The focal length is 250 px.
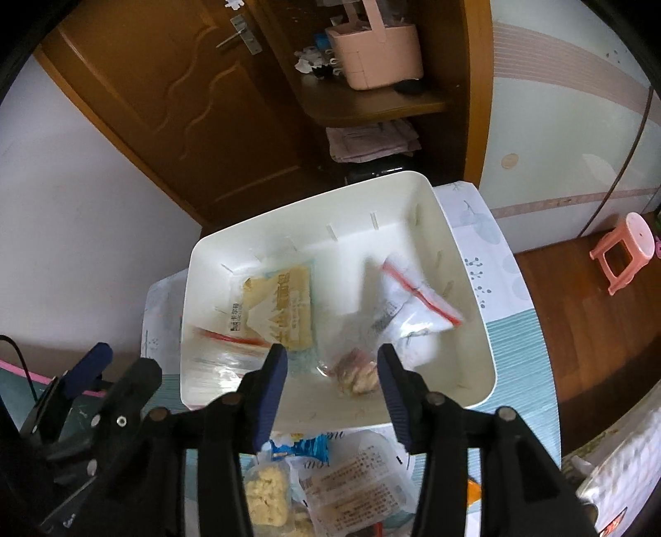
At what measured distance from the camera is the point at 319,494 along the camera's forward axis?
18.9 centimetres

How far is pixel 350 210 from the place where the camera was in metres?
0.30

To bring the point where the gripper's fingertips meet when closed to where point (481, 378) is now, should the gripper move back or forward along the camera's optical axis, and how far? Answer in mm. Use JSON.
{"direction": "forward", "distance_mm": 46}

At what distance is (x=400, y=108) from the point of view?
0.38 metres

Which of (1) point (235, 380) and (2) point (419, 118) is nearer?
(1) point (235, 380)

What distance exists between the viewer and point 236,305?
315 mm

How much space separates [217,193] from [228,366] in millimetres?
1212

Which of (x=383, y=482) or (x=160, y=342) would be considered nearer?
(x=383, y=482)

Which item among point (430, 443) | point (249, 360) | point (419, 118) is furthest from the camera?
point (419, 118)

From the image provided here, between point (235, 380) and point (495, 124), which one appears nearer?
point (235, 380)

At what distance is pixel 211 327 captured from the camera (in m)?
0.31

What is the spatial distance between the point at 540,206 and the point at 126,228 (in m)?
1.63

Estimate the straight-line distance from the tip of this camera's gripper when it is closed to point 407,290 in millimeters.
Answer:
135

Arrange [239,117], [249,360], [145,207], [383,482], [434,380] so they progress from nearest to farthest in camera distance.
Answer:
[383,482]
[434,380]
[249,360]
[239,117]
[145,207]

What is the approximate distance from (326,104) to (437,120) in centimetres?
25.7

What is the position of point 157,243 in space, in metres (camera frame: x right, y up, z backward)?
(-0.870, 0.205, -1.042)

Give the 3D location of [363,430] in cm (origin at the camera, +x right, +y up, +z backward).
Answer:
(3.7, -16.3, -24.8)

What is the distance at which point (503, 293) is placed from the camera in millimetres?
254

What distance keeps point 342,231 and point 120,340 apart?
1.02 m

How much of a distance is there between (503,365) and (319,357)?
216 mm

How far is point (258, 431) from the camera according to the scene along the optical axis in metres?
0.07

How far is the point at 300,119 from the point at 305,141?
121 mm

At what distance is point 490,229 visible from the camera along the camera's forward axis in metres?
0.29

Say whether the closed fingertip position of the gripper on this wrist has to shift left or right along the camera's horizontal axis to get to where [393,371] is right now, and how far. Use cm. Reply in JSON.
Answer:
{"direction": "right", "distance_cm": 2.4}

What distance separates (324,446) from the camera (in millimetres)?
239

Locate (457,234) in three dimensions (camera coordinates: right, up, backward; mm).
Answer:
(167, 67, -302)

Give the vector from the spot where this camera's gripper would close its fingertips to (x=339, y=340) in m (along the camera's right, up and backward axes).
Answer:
(0.009, -0.030, -0.163)
